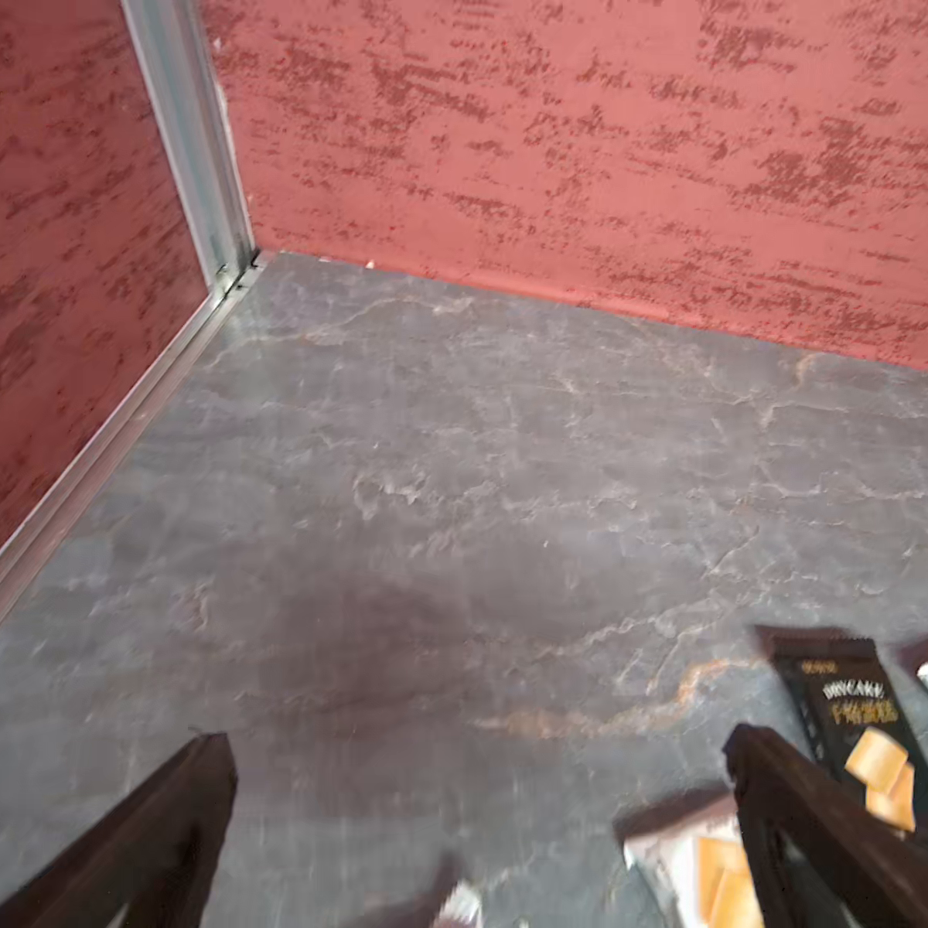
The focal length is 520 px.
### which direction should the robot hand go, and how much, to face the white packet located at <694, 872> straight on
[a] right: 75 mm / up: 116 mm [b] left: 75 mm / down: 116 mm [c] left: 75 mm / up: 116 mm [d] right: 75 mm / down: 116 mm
d

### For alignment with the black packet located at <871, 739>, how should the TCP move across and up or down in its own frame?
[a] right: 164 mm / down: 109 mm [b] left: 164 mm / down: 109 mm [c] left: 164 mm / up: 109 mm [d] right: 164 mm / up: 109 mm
a

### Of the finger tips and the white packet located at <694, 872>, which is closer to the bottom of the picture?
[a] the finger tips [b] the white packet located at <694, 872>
b

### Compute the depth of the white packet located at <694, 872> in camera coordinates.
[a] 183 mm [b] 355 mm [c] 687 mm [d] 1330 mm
a

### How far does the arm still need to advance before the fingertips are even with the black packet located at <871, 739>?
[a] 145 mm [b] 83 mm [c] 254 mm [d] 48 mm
b

